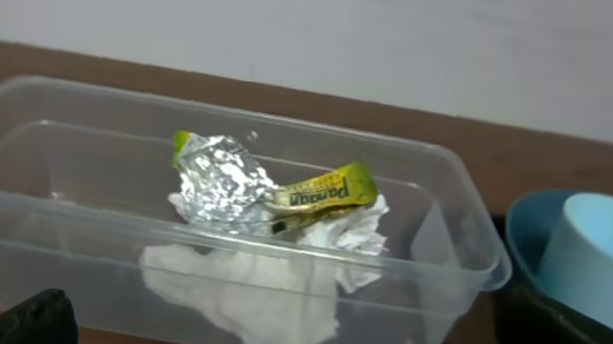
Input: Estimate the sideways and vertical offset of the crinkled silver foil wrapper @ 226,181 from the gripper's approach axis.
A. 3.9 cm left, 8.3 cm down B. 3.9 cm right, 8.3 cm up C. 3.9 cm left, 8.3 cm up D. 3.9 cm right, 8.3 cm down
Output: A
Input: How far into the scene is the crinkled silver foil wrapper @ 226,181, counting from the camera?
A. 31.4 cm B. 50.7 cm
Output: A
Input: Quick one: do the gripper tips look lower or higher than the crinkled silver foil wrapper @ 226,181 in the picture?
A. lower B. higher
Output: A
